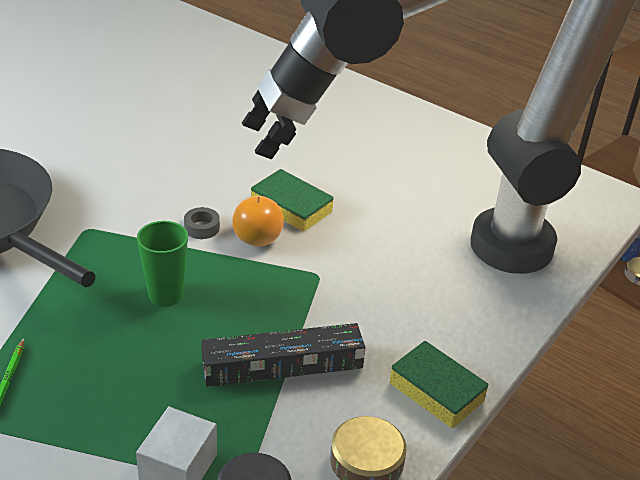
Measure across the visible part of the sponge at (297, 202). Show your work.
Actual size: about 11.3 cm
Edges: (260, 181), (323, 217)
Size in pixels = sqrt((323 - 260)^2 + (217 - 181)^2) = 73 px
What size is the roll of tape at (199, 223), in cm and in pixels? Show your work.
Actual size: about 5.0 cm
Edges: (184, 223), (219, 223)
Size in pixels = 219 - 184 = 35 px
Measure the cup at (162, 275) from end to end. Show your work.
Actual size: about 11.4 cm
Edges: (162, 221), (162, 306)
Size in pixels = 306 - 221 = 85 px
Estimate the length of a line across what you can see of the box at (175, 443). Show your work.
Actual size: about 8.3 cm
Edges: (143, 443), (216, 443)
Size in pixels = 216 - 143 = 73 px
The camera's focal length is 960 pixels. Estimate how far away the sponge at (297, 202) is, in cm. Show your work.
Depth = focal length * actual size / size in pixels = 960 * 11.3 / 73 = 148.6 cm
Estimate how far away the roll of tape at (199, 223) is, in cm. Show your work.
Depth = focal length * actual size / size in pixels = 960 * 5.0 / 35 = 137.1 cm
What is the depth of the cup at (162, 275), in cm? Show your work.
Depth = focal length * actual size / size in pixels = 960 * 11.4 / 85 = 128.8 cm
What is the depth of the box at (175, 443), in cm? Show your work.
Depth = focal length * actual size / size in pixels = 960 * 8.3 / 73 = 109.2 cm
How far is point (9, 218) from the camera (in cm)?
140.7
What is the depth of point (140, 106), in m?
1.671
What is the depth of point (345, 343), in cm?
119.7
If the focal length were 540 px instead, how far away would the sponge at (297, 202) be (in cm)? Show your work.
Depth = focal length * actual size / size in pixels = 540 * 11.3 / 73 = 83.6 cm
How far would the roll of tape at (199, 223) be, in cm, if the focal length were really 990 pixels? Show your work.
Depth = focal length * actual size / size in pixels = 990 * 5.0 / 35 = 141.4 cm
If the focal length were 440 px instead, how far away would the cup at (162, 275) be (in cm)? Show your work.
Depth = focal length * actual size / size in pixels = 440 * 11.4 / 85 = 59.0 cm
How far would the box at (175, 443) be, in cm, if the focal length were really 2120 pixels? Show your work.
Depth = focal length * actual size / size in pixels = 2120 * 8.3 / 73 = 241.0 cm
